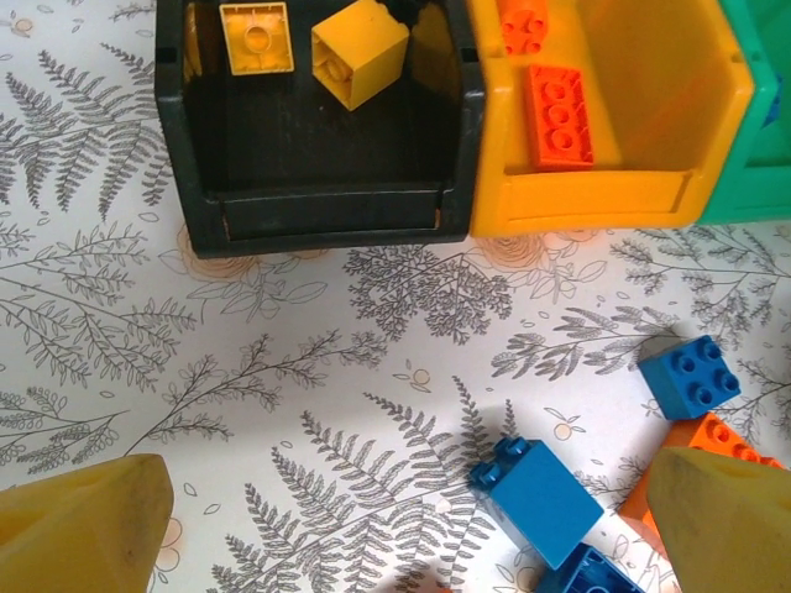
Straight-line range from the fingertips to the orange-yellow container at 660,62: 25.2 centimetres.
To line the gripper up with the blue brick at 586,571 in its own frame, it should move 7.6 centimetres right and 11.8 centimetres down.
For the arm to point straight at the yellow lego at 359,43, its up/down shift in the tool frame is 8.1 centimetres up.
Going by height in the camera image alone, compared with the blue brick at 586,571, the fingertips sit higher.
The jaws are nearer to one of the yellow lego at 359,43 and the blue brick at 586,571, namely the blue brick.
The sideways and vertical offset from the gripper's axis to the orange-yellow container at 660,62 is 13.1 centimetres right and 7.4 centimetres up.
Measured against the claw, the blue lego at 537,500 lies right.
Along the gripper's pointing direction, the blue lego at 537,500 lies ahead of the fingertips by 6.6 centimetres.
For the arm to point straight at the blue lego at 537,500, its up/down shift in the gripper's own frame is 8.3 centimetres down.
